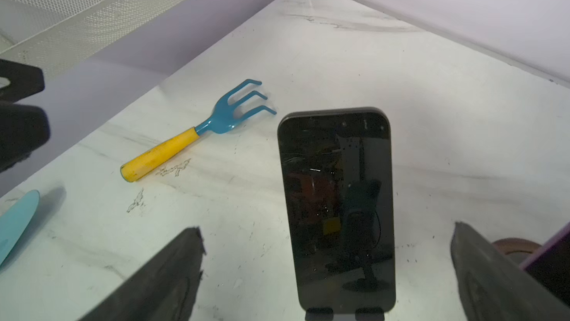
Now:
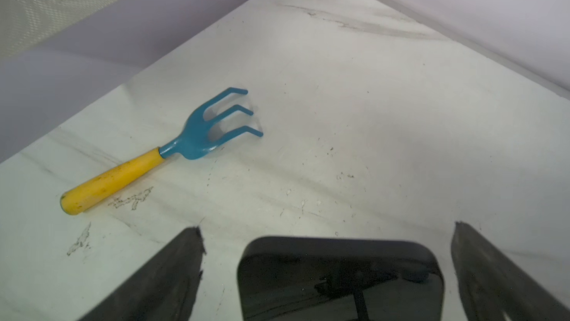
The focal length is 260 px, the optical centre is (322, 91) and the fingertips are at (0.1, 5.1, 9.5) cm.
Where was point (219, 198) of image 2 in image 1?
[245, 161]
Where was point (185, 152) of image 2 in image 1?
[216, 128]
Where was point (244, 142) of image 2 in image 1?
[262, 120]
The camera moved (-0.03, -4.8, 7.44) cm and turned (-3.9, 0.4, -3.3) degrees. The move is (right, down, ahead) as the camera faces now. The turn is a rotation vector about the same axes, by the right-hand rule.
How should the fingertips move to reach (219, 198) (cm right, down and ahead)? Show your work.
Match in image 1: (245, 161)
Lens distortion: small
Corrected for the turn = (245, 161) rotated by (3.9, -0.4, 3.3) degrees = (241, 138)
Disparity in y = 138 - 198 = -60 px
Pixels from centre = 138 - 91 = 47 px
Depth = (focal length * move down - pixels from centre * move ahead) / disparity = (260 * (-4.8) - 47 * 7.44) / (-60) = (-1248 - 349.68) / (-60) = -1597.68 / (-60) = 26.6 cm
Right of the camera ~ -10.6 cm
Down from the camera ~ 10.2 cm
From the fingertips = (right, down, depth) - fingertips = (-10.6, 10.2, 26.6) - (0.1, 5.1, 9.5) = (-10.7, 5.1, 17.1) cm
Is that point where the fingertips would close? no
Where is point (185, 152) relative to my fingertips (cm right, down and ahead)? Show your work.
Match in image 1: (216, 128)
Lens distortion: small
Corrected for the turn = (216, 128) rotated by (3.9, -0.4, 3.3) degrees = (213, 104)
Disparity in y = 104 - 152 = -48 px
Pixels from centre = 104 - 91 = 13 px
Depth = (focal length * move down - pixels from centre * move ahead) / disparity = (260 * (-4.8) - 13 * 7.44) / (-48) = (-1248 - 96.72) / (-48) = -1344.72 / (-48) = 28.0 cm
Right of the camera ~ -14.7 cm
Down from the camera ~ 6.1 cm
From the fingertips = (right, down, depth) - fingertips = (-14.7, 6.1, 28.0) - (0.1, 5.1, 9.5) = (-14.8, 1.0, 18.5) cm
Is that point where the fingertips would close? no
